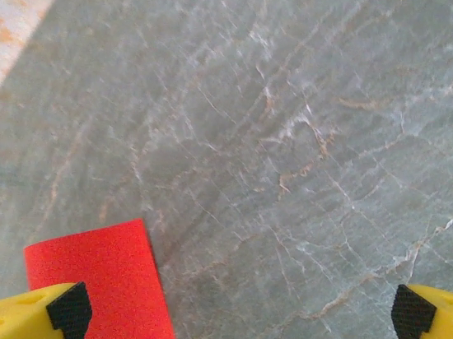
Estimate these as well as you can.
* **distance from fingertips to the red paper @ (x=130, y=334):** 17 cm
